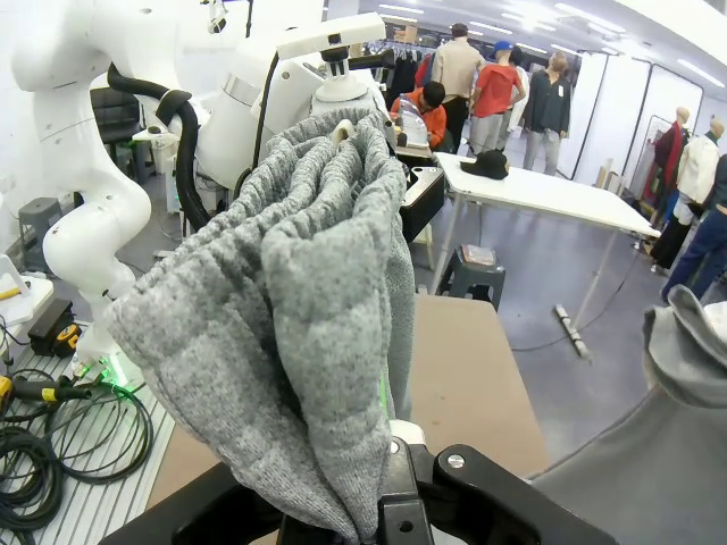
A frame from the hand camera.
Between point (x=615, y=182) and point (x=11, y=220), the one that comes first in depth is point (x=11, y=220).
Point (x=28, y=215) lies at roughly 2.03 m from the camera.
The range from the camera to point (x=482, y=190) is 1.71 m.
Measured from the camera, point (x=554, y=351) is 2.18 m away.
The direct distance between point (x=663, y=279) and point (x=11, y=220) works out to 5.47 m.
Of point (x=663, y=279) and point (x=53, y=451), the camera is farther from point (x=663, y=279).
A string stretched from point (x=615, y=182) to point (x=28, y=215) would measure 5.61 m.
